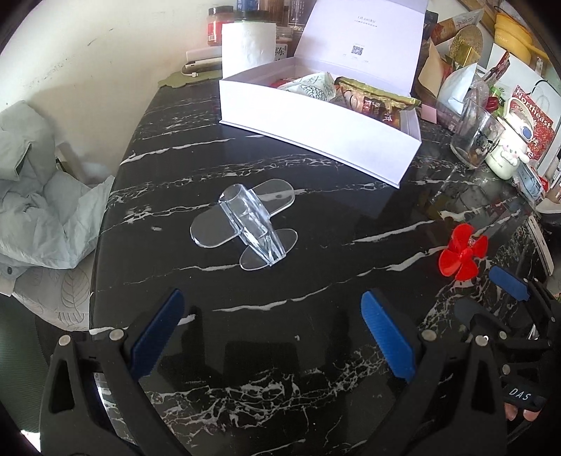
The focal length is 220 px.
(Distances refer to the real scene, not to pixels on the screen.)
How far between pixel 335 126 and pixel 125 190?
217 millimetres

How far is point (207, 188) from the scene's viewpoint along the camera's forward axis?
182 mm

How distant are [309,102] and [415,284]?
7.26 inches

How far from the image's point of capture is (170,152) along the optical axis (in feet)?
0.697

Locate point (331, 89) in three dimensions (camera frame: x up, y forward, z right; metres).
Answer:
(0.157, 0.209, 0.067)

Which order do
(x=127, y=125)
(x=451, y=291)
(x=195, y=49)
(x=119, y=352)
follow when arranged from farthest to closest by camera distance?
(x=127, y=125) > (x=195, y=49) > (x=451, y=291) > (x=119, y=352)

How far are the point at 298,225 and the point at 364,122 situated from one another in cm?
11.3

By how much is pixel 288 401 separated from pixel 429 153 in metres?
0.352

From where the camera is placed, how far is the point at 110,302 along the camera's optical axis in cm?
11.6

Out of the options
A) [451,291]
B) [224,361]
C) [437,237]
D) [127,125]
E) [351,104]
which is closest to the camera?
[224,361]

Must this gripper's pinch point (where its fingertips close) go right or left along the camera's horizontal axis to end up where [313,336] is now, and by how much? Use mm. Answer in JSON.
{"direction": "right", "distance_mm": 25}

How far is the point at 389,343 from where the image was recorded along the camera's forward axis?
73 millimetres

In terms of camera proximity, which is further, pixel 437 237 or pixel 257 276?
pixel 437 237

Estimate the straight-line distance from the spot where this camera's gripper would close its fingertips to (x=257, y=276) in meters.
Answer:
0.013

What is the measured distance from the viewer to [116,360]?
0.047m

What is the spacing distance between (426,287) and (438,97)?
504 mm

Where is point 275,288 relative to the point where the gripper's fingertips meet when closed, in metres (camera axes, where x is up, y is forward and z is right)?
(-0.006, 0.004, 0.001)

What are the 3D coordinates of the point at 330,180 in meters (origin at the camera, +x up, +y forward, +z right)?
(0.042, 0.196, 0.054)

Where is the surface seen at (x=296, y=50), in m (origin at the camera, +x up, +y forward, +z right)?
(0.336, 0.313, 0.045)

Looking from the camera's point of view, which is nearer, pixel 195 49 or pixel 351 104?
pixel 351 104

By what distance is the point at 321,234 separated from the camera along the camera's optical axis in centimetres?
16.0

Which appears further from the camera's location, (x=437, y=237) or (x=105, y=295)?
(x=437, y=237)

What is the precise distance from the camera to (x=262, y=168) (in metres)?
0.199

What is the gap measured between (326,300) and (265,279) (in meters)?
0.042

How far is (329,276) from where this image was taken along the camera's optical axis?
0.141m

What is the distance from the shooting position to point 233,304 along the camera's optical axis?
0.127 metres

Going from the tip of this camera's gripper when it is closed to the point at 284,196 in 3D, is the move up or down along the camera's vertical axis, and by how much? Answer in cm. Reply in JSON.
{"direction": "up", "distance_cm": 5.9}
